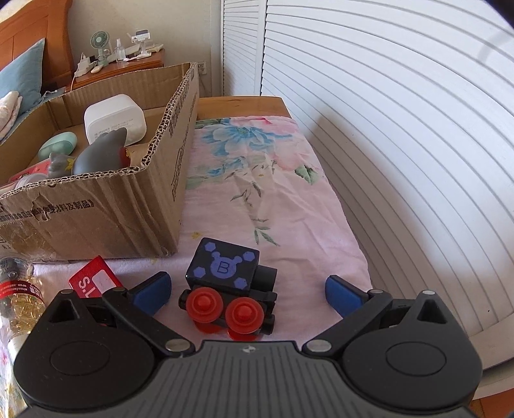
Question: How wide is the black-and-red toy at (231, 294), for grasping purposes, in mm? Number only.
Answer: 49

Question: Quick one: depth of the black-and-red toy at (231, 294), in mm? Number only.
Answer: 122

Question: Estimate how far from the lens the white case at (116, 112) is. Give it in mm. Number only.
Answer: 188

